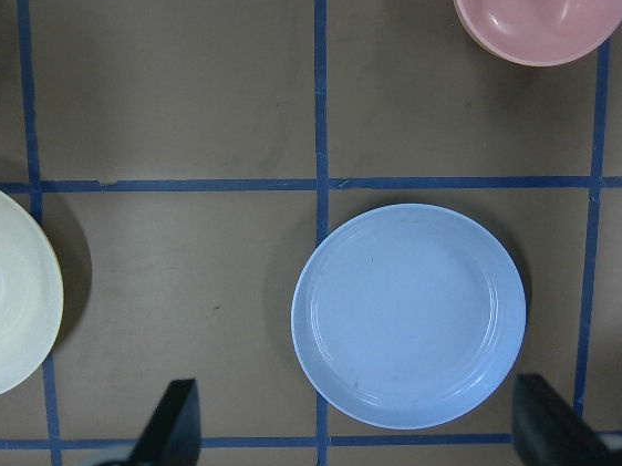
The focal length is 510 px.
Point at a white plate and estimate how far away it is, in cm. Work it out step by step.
Pixel: (408, 302)
Opposite edges: (326, 398), (490, 234)
Span in pixels = sqrt((490 - 326)^2 + (398 - 234)^2) = 232 px
Physical span ≈ 20.0 cm
Depth = focal length * physical span / span in pixels = 510 * 20.0 / 232 = 44.0 cm
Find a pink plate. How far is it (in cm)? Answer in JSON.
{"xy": [539, 0], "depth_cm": 41.6}
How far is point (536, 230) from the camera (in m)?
0.454
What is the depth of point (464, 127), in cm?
44.1
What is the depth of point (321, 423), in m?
0.475
